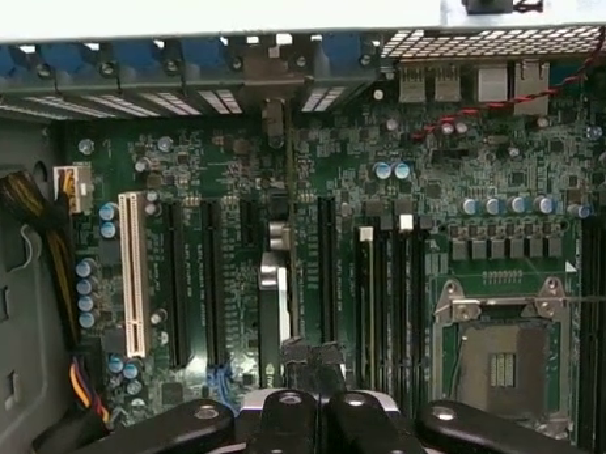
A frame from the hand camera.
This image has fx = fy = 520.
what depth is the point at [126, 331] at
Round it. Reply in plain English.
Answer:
The point at [126, 331] has a depth from the camera of 10 in.
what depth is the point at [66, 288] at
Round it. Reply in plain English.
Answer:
The point at [66, 288] has a depth from the camera of 10 in.
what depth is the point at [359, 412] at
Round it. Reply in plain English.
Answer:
The point at [359, 412] has a depth from the camera of 4 in.
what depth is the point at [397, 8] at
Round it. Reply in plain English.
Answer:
The point at [397, 8] has a depth from the camera of 5 in.
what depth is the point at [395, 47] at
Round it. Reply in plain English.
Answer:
The point at [395, 47] has a depth from the camera of 8 in.
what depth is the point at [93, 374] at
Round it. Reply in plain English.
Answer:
The point at [93, 374] has a depth from the camera of 10 in.
